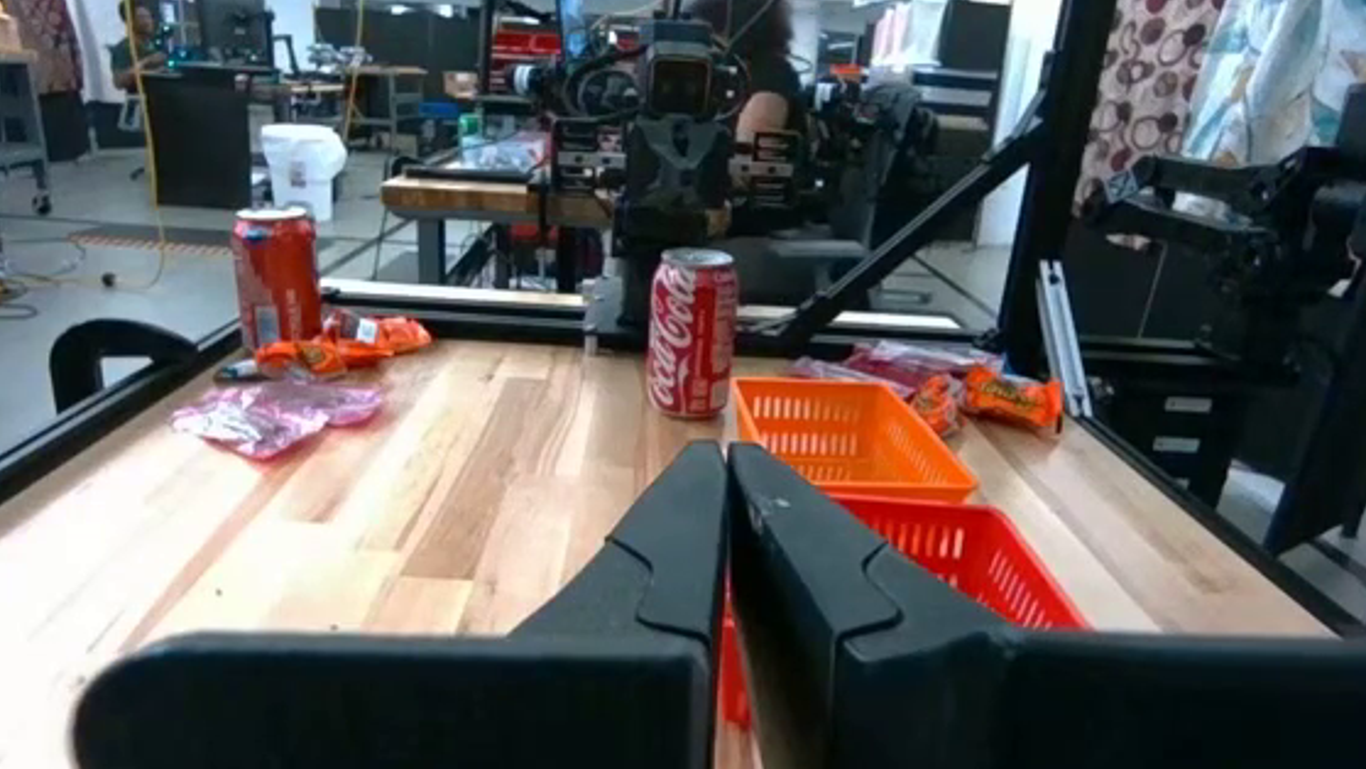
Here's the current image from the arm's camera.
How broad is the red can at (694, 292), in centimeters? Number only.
6.3

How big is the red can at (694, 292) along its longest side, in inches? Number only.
5.0

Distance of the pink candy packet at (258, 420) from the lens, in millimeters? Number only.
562

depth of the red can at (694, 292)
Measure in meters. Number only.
0.583

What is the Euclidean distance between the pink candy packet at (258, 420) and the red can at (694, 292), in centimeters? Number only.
32.4

